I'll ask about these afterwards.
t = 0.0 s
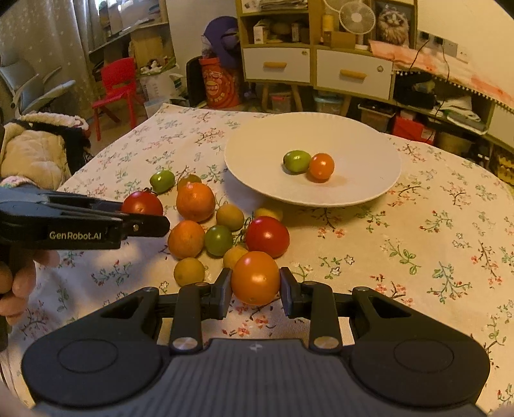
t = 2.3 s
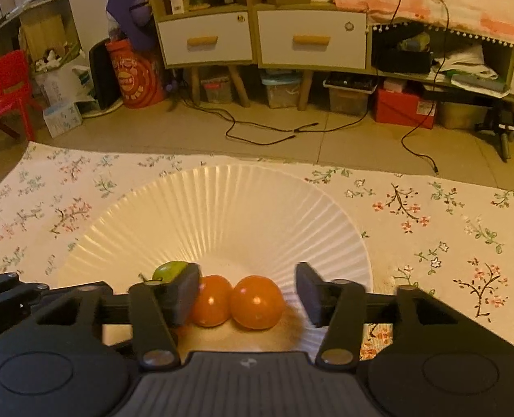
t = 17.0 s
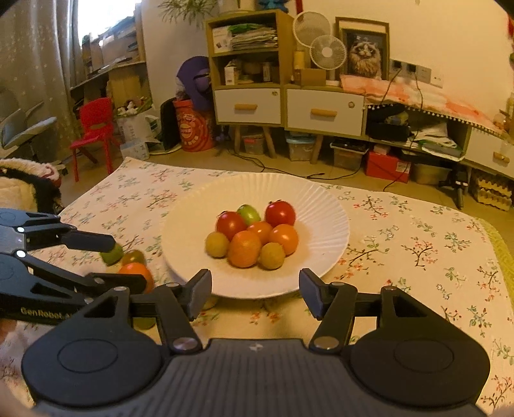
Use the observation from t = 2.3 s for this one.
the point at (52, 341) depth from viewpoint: 5.0 cm
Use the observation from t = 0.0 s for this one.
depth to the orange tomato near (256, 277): 13.1 cm
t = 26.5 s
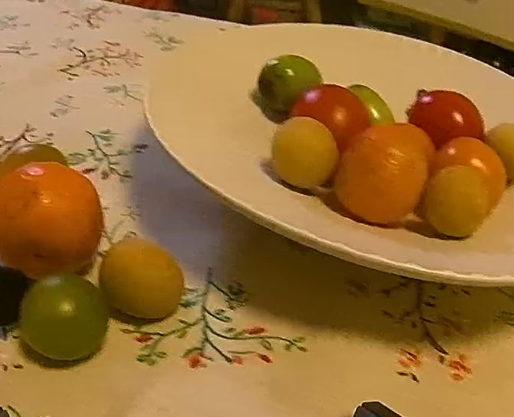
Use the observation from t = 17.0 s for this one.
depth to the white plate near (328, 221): 26.4 cm
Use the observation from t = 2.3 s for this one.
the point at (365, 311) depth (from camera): 7.7 cm
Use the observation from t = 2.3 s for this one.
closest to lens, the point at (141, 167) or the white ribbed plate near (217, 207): The white ribbed plate near (217, 207)
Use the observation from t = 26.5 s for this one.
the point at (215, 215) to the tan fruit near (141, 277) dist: 5.9 cm
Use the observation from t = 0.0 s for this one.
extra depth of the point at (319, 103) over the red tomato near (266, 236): 90.0 cm
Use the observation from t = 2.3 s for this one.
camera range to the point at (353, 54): 85.8 cm
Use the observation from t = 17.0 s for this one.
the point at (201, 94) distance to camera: 122.8 cm
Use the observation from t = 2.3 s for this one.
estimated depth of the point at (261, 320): 16.5 cm
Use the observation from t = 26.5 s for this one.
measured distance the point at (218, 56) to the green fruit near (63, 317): 16.6 cm
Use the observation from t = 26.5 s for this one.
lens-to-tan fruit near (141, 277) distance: 17.2 cm
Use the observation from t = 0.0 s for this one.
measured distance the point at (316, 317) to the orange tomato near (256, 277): 6.2 cm
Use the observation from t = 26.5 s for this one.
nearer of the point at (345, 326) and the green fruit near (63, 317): The green fruit near (63, 317)
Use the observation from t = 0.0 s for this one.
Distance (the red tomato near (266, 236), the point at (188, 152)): 23.4 cm
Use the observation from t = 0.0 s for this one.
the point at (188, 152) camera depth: 36.1 cm
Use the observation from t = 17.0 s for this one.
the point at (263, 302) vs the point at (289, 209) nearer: The point at (263, 302)
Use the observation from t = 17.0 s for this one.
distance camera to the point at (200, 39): 119.8 cm
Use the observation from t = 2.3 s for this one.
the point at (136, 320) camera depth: 7.2 cm
